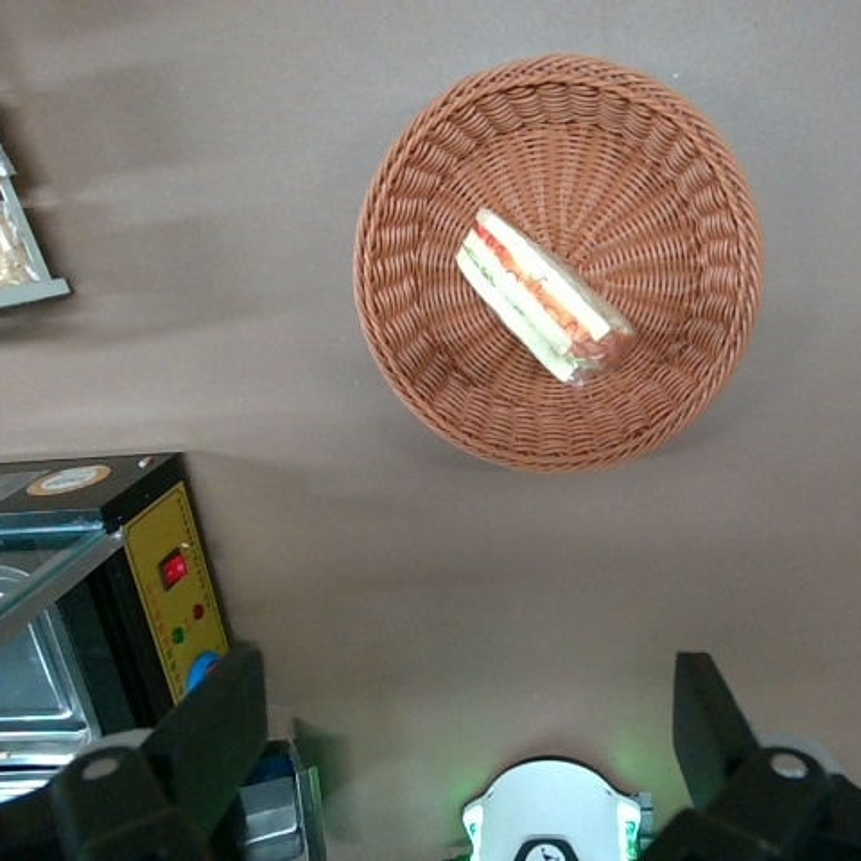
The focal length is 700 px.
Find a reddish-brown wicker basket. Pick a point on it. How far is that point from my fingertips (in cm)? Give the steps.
Where the fingertips would meet: at (475, 662), depth ≈ 16.3 cm
Reddish-brown wicker basket: at (607, 169), depth ≈ 50.8 cm
Ahead = object depth - fingertip depth = 50.8 - 16.3 = 34.5 cm
Right of the fingertips ≈ 7.1 cm
Down from the fingertips ≈ -25.0 cm
Total distance = √(ahead² + right² + down²) = √(34.5² + 7.1² + (-25.0)²) = 43.2 cm
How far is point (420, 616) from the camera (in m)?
0.67
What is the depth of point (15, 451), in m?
0.63
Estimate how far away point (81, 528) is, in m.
0.51
